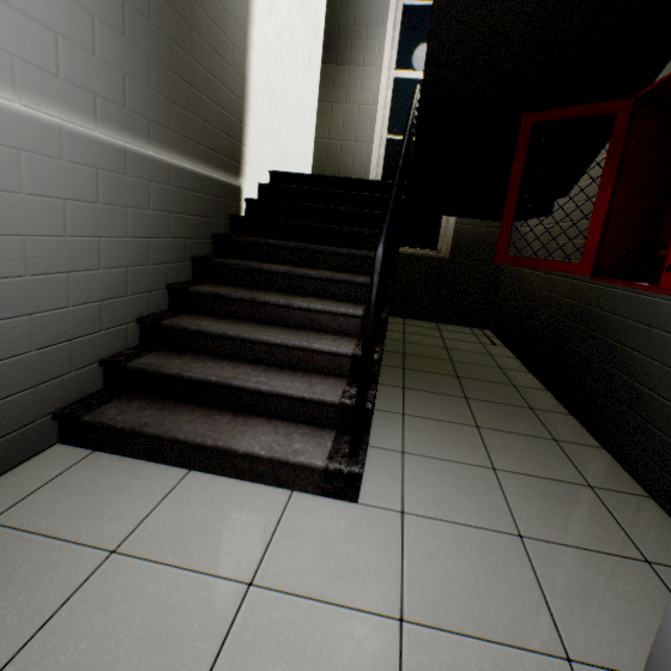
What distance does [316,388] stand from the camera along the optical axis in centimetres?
205

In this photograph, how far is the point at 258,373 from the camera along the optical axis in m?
2.18

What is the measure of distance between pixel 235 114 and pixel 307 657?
3.52 m

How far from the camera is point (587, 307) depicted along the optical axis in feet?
9.54

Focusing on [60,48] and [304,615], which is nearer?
[304,615]

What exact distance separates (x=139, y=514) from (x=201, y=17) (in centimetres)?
299

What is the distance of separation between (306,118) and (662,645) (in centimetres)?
567

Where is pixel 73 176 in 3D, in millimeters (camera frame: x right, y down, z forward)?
(-1209, -738, 1776)

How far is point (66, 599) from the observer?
1.21m

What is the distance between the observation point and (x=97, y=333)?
6.84 ft

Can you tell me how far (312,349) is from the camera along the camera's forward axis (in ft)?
7.28

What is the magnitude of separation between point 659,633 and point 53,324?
97.4 inches

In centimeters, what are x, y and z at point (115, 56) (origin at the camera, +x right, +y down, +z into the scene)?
(-109, -139, 189)

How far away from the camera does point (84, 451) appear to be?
1.92 m

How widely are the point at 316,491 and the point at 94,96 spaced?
2.13 m

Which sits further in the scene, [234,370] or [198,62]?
[198,62]

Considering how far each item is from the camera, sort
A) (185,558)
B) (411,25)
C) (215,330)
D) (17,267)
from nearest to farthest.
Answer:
(185,558) < (17,267) < (215,330) < (411,25)

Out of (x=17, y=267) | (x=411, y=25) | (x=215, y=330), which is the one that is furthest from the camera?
(x=411, y=25)

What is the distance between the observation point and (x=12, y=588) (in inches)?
48.2

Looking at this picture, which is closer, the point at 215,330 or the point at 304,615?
the point at 304,615

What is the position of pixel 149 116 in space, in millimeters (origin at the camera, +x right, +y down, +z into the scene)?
(-1070, -1262, 2185)

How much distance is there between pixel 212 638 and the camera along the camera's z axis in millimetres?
1139

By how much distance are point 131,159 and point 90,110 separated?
321mm
